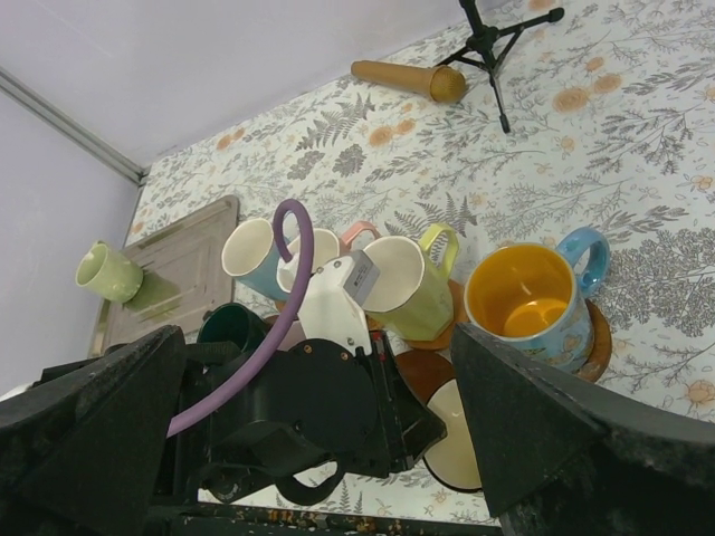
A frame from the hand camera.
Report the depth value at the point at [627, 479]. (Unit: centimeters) 6.7 cm.
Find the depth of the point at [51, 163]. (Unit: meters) 0.964 m.
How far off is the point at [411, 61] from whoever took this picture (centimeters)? 79.5 cm.
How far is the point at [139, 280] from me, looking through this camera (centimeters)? 88.1 cm.
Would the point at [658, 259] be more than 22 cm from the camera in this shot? Yes.
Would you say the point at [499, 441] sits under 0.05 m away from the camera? No.
